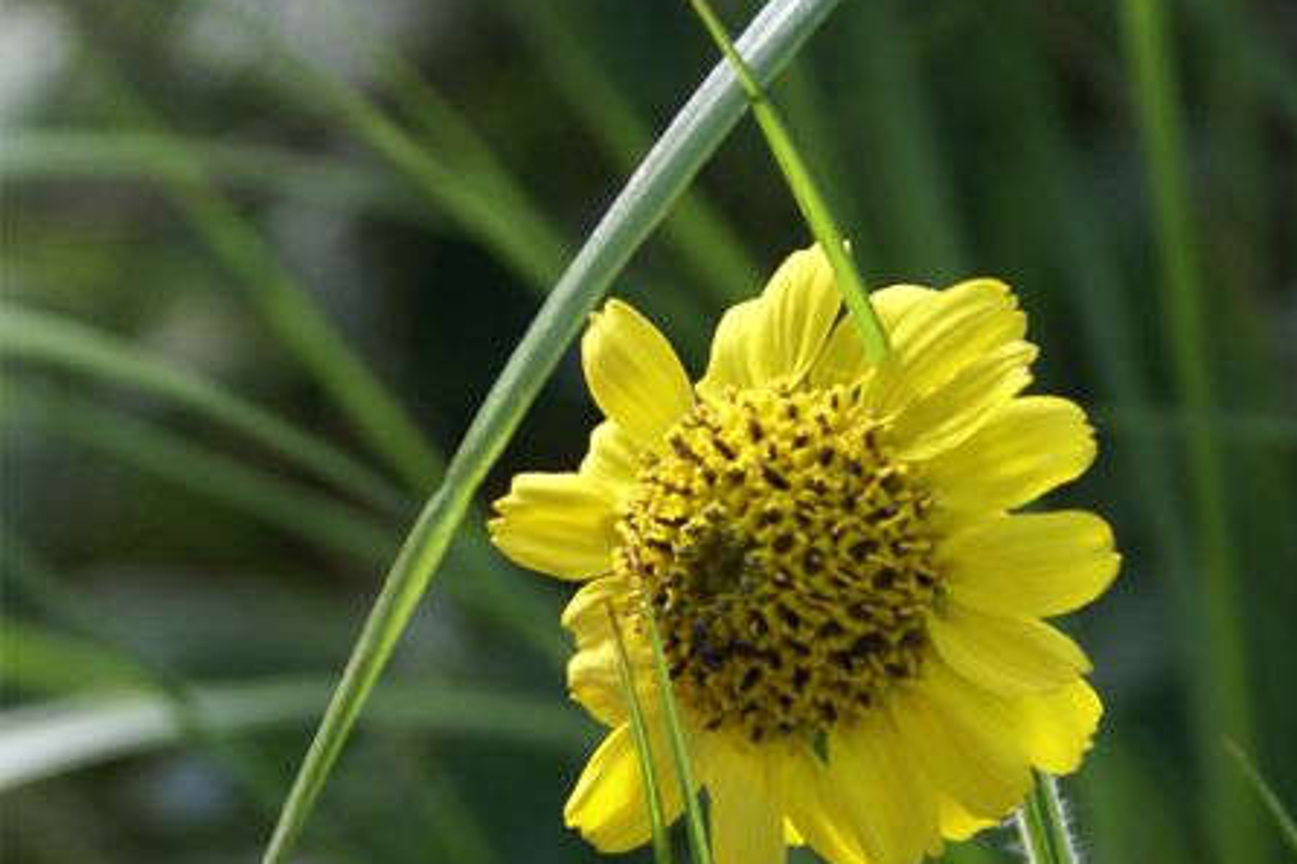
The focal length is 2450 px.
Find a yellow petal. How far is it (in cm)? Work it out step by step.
Location: (1030, 562)
Endpoints: (943, 571), (1118, 557)
Size in pixels = √((1118 − 943)² + (571 − 557)²) = 176 px
Physical size ≈ 1.1 cm
Depth = focal length × physical size ÷ size in pixels = 2450 × 1.1 ÷ 176 = 15.3 cm
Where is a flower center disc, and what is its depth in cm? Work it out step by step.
Location: (780, 560)
Endpoints: (760, 391), (801, 734)
Size in pixels = √((801 − 760)² + (734 − 391)²) = 345 px
Physical size ≈ 2.2 cm
Depth = focal length × physical size ÷ size in pixels = 2450 × 2.2 ÷ 345 = 15.6 cm
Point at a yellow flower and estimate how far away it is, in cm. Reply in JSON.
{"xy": [821, 574], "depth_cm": 15.9}
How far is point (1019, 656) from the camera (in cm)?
15.4
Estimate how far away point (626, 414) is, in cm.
16.5
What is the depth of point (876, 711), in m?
0.162
